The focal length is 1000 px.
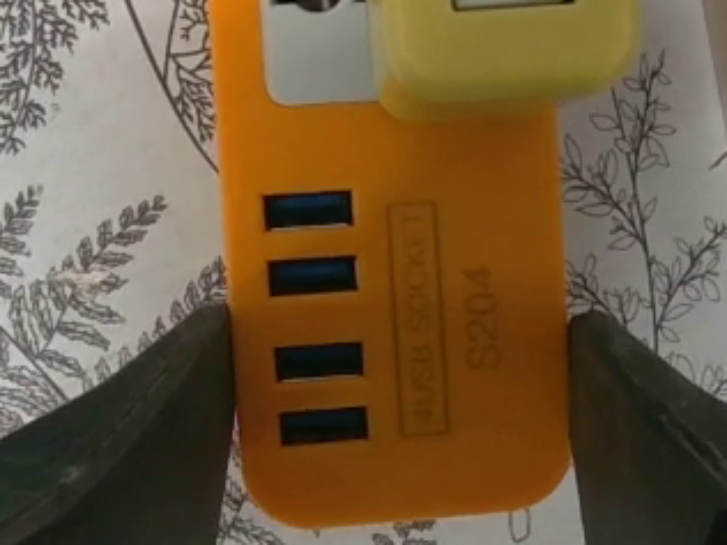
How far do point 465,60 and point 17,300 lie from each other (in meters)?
0.103

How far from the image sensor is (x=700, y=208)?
0.176 metres

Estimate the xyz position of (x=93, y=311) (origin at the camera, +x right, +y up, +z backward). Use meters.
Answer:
(-0.046, -0.006, -0.172)

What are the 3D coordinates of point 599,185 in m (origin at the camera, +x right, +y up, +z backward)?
(0.042, 0.016, -0.175)

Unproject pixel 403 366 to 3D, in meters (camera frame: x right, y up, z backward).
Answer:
(0.006, -0.013, -0.143)

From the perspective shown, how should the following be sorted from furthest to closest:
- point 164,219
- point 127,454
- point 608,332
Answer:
point 164,219, point 608,332, point 127,454

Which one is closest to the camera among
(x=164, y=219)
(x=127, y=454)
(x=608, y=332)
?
(x=127, y=454)

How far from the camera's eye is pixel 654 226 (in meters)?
0.176

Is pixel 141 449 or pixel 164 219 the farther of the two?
pixel 164 219

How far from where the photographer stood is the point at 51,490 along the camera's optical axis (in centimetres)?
8.3

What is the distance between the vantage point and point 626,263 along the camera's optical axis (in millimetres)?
177

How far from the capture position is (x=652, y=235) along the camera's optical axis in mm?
176

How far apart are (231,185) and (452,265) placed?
33 millimetres

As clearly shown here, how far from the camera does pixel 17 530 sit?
0.072 metres

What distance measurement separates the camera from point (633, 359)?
119 millimetres

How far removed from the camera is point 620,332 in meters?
0.129

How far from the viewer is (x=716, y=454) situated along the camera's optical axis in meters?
0.089

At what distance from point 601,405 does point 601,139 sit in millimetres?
67

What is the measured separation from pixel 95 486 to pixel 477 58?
0.053m

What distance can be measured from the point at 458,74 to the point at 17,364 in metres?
0.106

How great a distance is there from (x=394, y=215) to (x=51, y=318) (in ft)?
0.220

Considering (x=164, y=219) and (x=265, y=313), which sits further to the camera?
(x=164, y=219)
